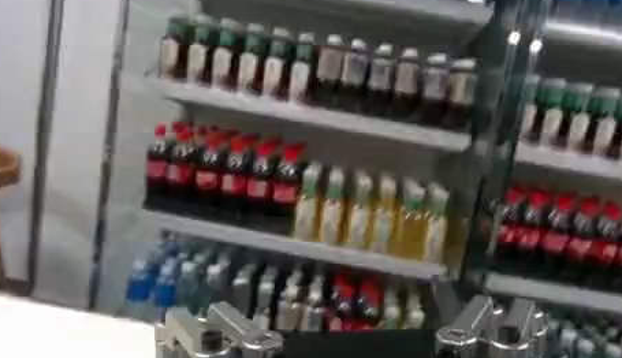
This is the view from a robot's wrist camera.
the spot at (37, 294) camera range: 2.0 m
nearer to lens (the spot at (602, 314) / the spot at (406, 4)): the spot at (406, 4)
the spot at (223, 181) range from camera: 1.3 m
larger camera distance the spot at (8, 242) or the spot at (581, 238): the spot at (8, 242)
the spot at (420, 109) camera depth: 1.2 m
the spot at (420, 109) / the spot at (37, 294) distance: 1.8 m
